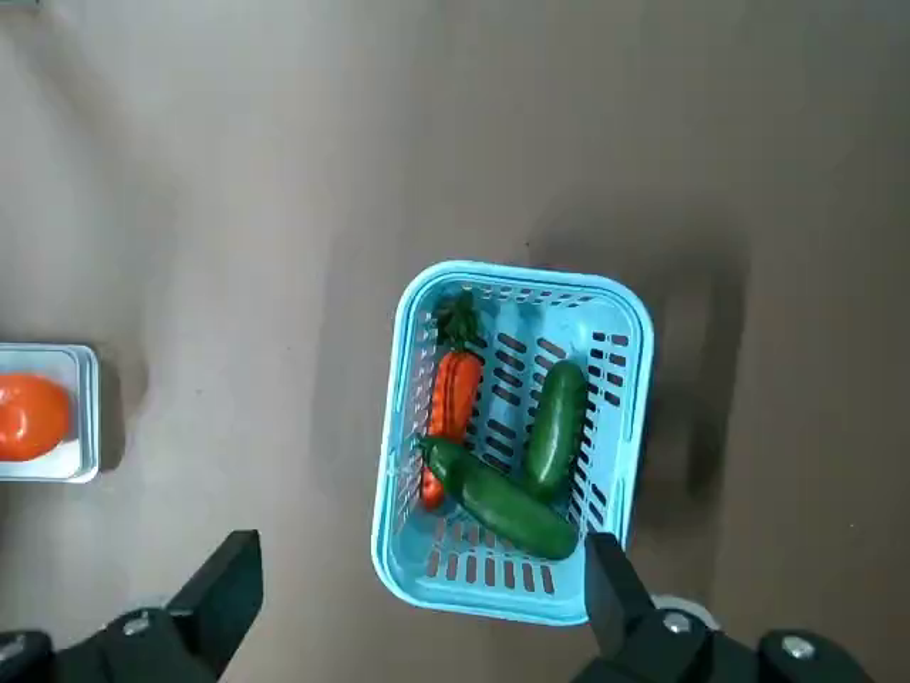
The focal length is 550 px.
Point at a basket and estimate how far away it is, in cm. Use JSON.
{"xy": [519, 278], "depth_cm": 42.0}
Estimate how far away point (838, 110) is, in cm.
55.0
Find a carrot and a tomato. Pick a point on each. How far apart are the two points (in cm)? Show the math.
Carrot: at (452, 397), depth: about 54.0 cm
Tomato: at (33, 419), depth: about 51.5 cm
Gap in the image plane: about 39.6 cm
Depth gap = 54.0 - 51.5 = 2.5 cm
Total distance = sqrt(gap in the image plane^2 + depth gap^2) = sqrt(39.6^2 + 2.5^2) = 39.7 cm
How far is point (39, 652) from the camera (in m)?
0.093
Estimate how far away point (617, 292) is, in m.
0.417
